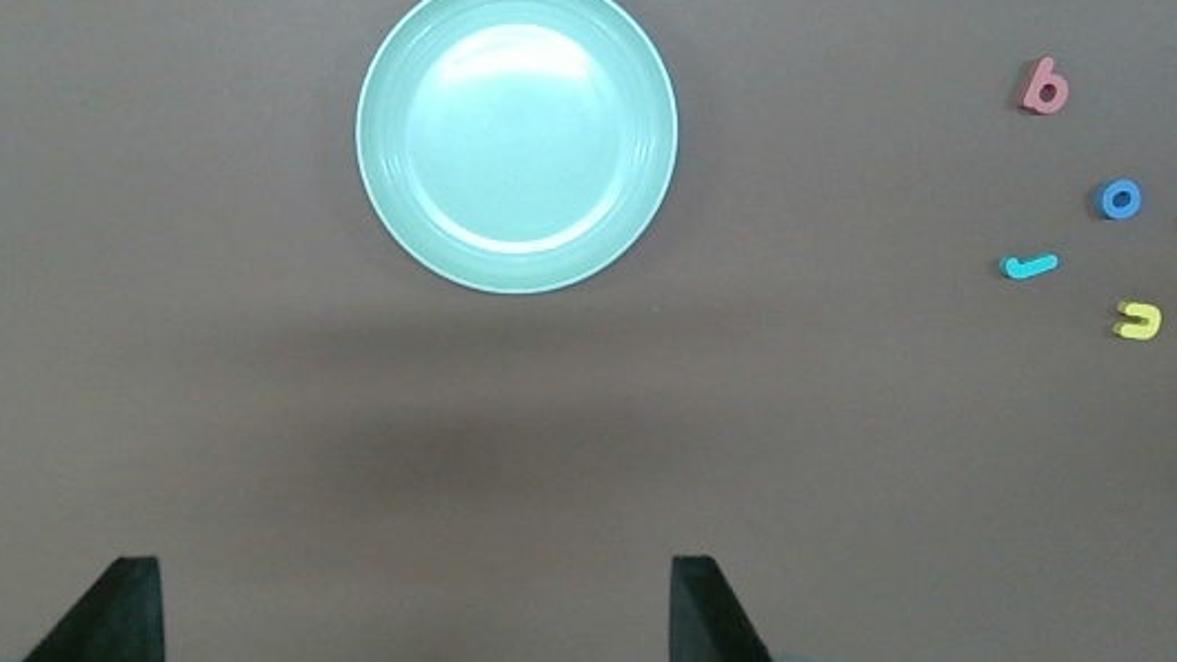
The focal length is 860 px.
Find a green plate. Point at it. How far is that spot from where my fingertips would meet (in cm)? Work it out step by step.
Where the fingertips would meet: at (419, 575), depth ≈ 16.4 cm
Green plate: at (516, 129), depth ≈ 55.0 cm
Ahead = object depth - fingertip depth = 55.0 - 16.4 = 38.6 cm
Right of the fingertips ≈ 3.8 cm
Down from the fingertips ≈ -13.8 cm
Straight-line distance = √(ahead² + right² + down²) = √(38.6² + 3.8² + (-13.8)²) = 41.2 cm
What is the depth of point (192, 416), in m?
0.58
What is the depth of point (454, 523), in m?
0.59
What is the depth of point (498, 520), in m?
0.59
